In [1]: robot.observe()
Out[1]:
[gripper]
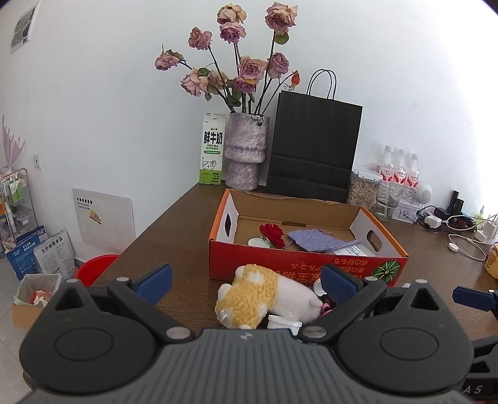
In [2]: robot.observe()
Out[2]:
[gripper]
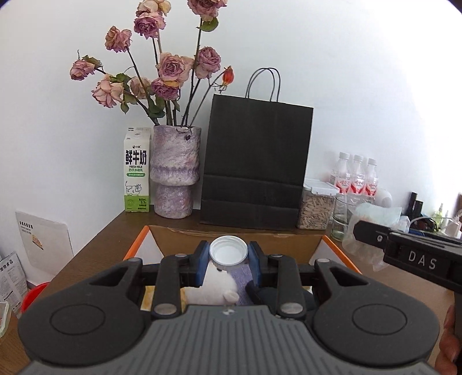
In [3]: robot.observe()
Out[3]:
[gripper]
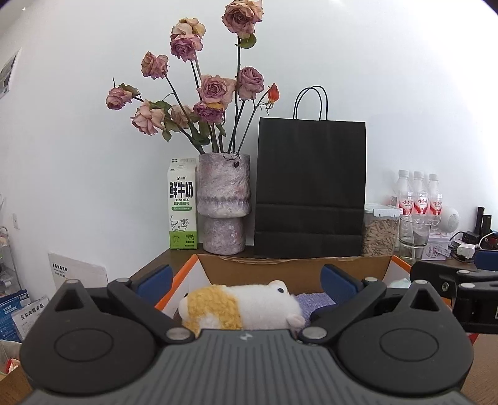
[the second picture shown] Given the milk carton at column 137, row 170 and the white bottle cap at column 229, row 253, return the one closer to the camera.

the white bottle cap

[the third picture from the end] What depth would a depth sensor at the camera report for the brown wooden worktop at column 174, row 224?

roughly 49.0 cm

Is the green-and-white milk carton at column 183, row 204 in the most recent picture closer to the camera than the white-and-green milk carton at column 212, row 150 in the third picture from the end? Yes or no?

yes

